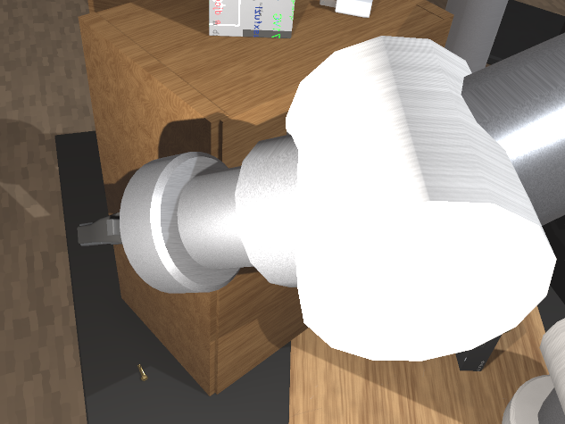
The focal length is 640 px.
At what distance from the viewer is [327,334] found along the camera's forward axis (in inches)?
11.13

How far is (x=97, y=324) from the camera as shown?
2.537ft

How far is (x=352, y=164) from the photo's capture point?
255 millimetres

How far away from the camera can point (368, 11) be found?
1.889 ft

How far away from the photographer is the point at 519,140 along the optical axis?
0.890ft

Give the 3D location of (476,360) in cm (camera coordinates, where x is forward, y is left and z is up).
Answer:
(74.9, -22.9, -17.5)

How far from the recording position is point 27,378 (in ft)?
4.980

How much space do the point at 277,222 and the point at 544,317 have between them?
655 millimetres

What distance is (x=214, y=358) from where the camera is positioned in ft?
2.194

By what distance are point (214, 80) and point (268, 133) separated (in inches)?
2.23

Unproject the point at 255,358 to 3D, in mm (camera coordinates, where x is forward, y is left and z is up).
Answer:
(734, 31, -168)

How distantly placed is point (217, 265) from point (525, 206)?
0.179 metres

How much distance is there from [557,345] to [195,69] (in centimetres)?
44.1

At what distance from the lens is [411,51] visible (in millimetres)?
301

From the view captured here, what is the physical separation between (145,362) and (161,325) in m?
0.049

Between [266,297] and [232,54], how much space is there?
0.854 feet

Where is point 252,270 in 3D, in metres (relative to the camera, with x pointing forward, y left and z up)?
(0.607, 0.029, -0.055)

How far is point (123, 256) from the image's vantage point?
72.5cm
